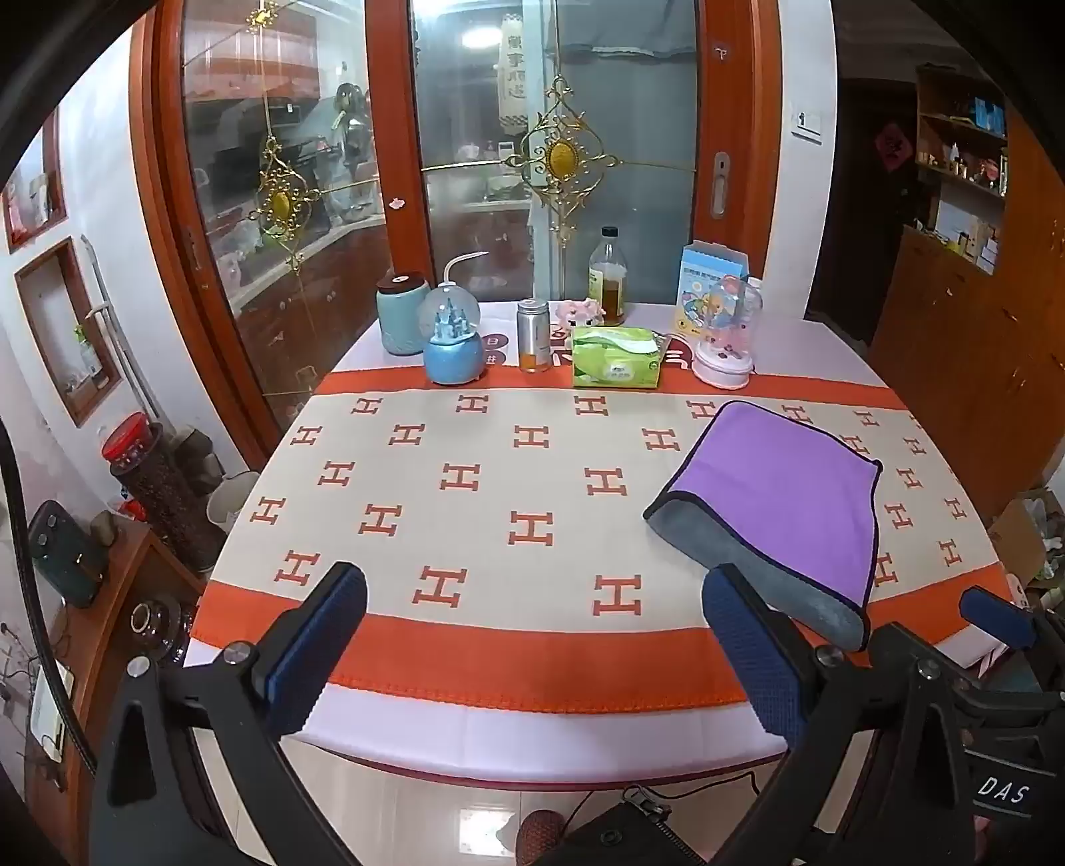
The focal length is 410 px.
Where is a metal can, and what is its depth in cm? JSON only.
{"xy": [534, 334], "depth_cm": 63.7}
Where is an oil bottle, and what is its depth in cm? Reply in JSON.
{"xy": [608, 277], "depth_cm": 73.2}
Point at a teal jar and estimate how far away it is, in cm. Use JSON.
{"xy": [401, 314], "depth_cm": 68.1}
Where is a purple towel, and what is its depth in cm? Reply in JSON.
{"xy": [786, 493], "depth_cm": 45.0}
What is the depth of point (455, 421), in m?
0.587
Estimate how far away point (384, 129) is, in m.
0.634
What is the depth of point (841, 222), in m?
2.170
